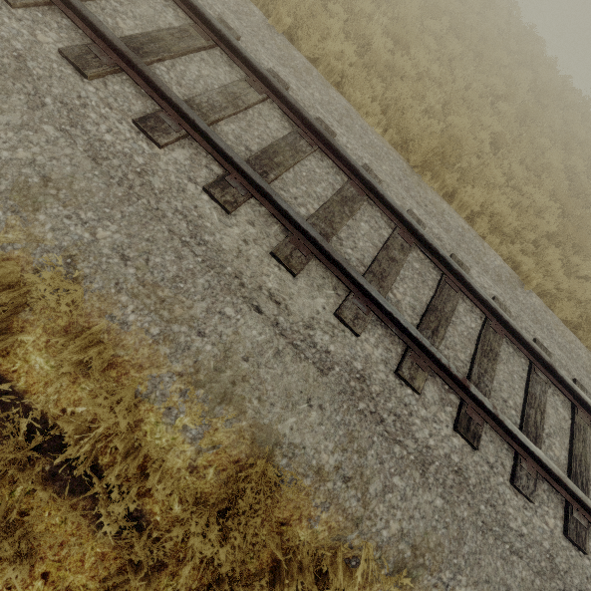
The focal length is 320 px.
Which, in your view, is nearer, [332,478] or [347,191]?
[332,478]

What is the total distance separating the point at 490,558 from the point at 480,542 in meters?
0.19

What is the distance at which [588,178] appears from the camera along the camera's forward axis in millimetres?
11694

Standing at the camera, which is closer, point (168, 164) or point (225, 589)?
point (225, 589)

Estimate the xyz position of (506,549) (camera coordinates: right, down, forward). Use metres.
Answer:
(2.43, 2.92, 3.61)

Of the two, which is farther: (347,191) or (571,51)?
(571,51)

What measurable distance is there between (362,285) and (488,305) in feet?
7.67

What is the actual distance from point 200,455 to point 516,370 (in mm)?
4548

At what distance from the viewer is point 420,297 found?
438 cm

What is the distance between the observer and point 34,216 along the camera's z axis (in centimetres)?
283

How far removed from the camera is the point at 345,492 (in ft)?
10.1

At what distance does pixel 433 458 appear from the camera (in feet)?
11.7

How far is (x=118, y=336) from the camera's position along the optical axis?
9.33 feet

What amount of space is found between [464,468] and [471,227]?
445 cm

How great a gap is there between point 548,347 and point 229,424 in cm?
545

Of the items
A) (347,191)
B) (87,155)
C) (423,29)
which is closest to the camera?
(87,155)

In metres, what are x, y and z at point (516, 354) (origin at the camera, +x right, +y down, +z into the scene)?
(3.40, 0.91, 4.86)

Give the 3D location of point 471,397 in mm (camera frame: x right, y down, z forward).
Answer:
(2179, 1256, 3903)

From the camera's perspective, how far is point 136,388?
9.38 feet

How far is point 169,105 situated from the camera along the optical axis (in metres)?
3.60

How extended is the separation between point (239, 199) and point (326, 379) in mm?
2200

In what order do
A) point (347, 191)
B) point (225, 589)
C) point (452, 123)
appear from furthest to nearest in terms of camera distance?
point (452, 123), point (347, 191), point (225, 589)

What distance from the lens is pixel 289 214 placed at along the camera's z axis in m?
3.61
